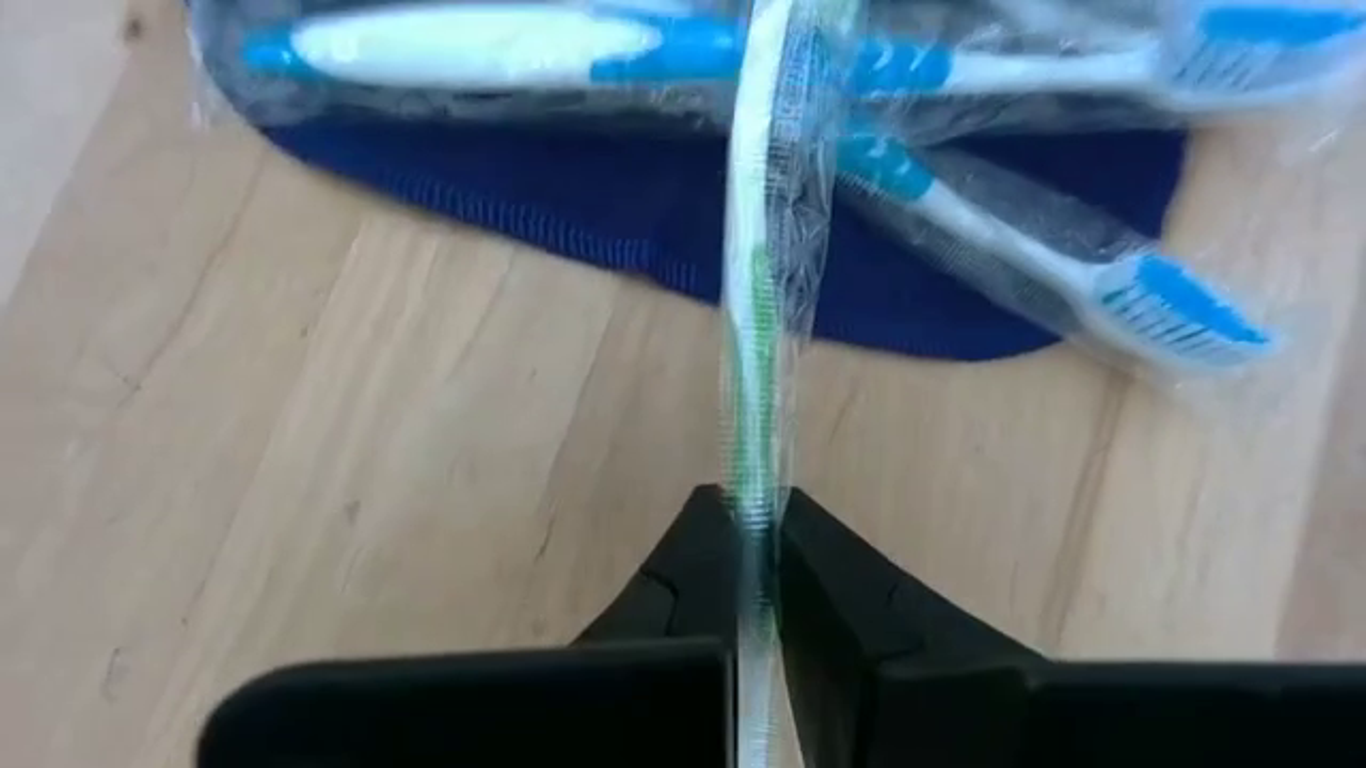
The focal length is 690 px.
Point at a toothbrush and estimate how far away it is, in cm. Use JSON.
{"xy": [1140, 301], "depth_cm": 12.1}
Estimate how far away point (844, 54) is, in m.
0.12
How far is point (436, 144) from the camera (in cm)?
12.3
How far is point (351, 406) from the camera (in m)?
0.12
